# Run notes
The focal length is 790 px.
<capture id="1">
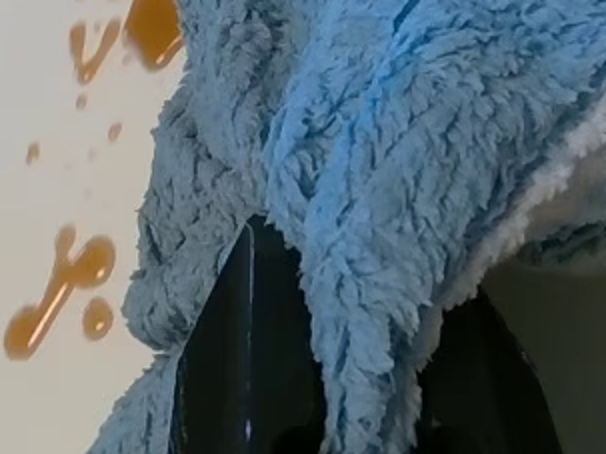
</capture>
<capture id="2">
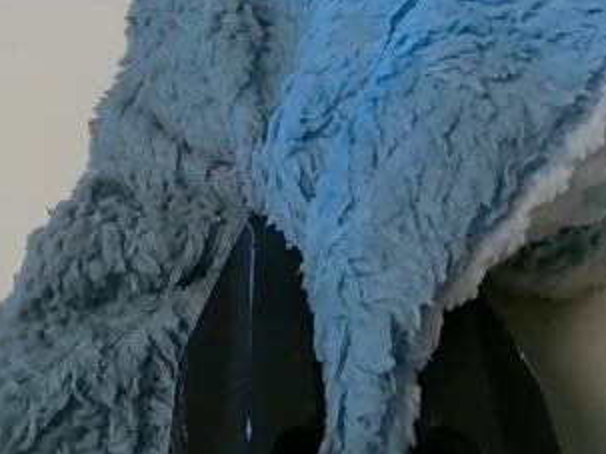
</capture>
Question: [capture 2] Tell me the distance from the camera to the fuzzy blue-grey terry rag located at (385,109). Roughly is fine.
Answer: ~4 inches

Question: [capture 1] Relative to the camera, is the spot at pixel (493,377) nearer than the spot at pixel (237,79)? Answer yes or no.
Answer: Yes

